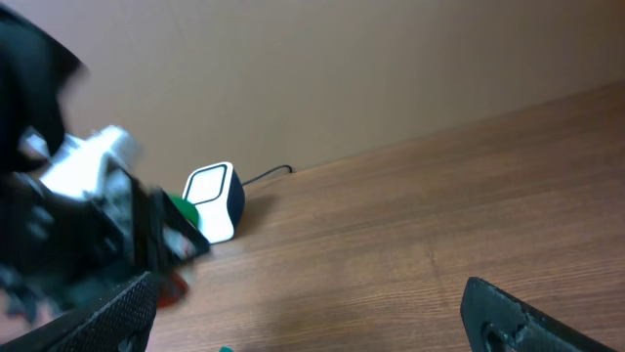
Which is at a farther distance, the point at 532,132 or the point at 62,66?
the point at 532,132

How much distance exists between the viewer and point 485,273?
0.297 metres

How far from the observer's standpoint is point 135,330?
0.084 meters

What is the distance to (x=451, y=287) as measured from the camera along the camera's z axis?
0.966 ft

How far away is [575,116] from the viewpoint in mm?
495

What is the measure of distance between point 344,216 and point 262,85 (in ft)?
0.941

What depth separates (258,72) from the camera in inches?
22.32

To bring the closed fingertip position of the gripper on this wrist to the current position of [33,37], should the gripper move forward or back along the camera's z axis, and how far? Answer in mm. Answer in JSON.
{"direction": "forward", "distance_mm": 39}

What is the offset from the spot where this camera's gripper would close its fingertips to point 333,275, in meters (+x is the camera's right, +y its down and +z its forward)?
(0.027, 0.079, 0.265)

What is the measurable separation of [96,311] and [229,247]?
16.79 inches

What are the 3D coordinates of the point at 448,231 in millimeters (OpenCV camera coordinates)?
(160, 65, 363)

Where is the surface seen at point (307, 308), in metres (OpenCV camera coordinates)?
(-0.003, 0.139, 0.328)

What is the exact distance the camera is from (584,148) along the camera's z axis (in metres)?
0.418

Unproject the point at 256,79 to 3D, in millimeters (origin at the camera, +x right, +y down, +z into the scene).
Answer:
(-96, -172, 572)

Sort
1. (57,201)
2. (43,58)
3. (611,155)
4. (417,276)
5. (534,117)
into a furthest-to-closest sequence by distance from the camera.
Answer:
(534,117)
(611,155)
(417,276)
(57,201)
(43,58)

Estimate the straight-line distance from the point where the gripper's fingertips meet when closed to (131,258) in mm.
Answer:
129

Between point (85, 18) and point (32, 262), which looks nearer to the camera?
point (32, 262)

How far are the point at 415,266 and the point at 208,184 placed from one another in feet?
1.148

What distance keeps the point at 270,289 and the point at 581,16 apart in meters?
0.633

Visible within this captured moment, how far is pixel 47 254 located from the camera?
0.532ft

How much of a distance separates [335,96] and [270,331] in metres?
0.409

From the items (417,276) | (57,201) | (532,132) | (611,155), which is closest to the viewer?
(57,201)

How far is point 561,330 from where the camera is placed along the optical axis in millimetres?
62

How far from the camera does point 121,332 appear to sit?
0.078 meters

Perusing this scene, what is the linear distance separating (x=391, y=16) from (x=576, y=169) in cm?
34.5

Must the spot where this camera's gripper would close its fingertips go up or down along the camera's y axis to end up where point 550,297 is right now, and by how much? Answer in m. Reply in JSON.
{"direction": "down", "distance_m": 0.066}

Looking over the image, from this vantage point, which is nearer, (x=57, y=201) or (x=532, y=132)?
(x=57, y=201)
